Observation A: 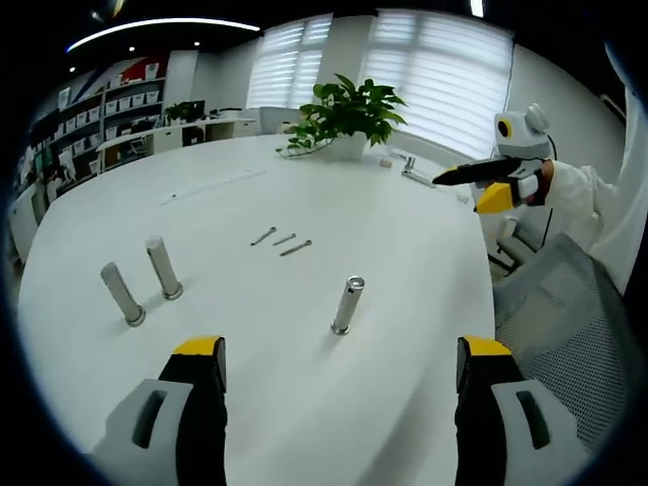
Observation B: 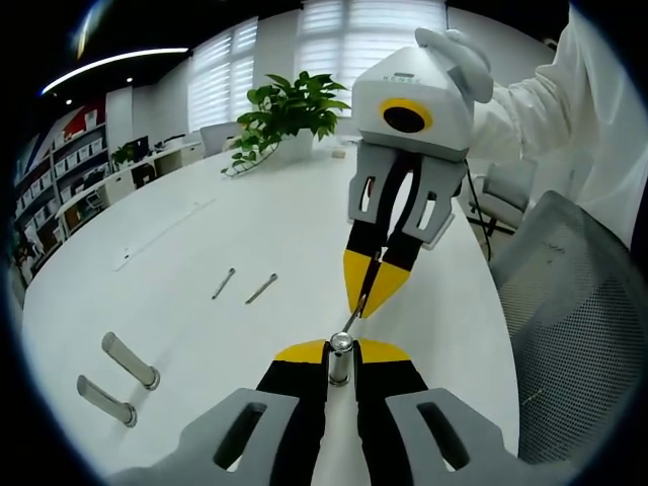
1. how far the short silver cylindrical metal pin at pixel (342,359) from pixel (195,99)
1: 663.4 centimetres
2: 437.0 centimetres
2
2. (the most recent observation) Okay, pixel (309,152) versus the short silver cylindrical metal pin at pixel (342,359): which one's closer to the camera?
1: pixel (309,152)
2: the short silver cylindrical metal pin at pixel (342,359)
2
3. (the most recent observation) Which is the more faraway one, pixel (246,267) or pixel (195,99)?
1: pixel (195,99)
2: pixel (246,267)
1
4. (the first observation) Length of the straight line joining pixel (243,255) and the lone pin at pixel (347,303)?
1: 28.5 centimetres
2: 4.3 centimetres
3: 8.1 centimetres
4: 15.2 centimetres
4
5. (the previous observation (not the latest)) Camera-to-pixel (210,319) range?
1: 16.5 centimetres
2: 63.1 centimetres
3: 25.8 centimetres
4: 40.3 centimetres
1
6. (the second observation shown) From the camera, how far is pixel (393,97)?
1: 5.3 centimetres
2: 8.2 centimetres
2
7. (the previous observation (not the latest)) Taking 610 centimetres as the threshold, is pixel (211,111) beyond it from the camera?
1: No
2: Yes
1
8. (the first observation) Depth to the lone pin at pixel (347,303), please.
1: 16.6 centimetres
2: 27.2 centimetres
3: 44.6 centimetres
1
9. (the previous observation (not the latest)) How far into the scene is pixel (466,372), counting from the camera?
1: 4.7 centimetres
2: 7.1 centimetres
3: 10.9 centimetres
2
